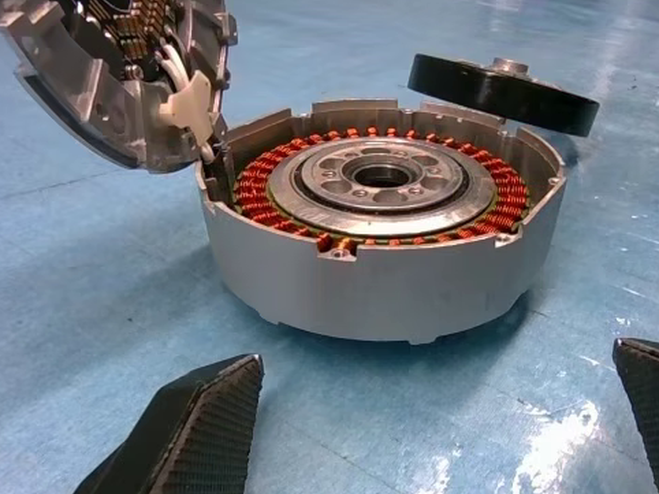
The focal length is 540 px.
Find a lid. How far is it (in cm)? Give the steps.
Location: (501, 89)
Opposite edges: (414, 63), (595, 113)
Size in the image = sqrt((595 - 414)^2 + (113 - 63)^2) = 188 px
True size: about 7.7 cm
Distance = focal length * true size / size in the image = 540 * 7.7 / 188 = 22.1 cm
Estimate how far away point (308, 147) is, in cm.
16.1
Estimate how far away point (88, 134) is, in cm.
9.9
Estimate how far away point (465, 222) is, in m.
0.130
